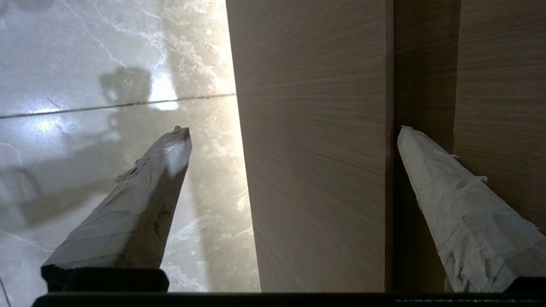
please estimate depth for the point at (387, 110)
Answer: 12.9 centimeters.
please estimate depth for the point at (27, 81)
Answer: 45.2 centimeters.
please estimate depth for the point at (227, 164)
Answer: 61.3 centimeters.
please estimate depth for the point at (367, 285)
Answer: 15.9 centimeters.
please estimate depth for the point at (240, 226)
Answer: 65.4 centimeters.
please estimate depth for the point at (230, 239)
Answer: 64.9 centimeters.
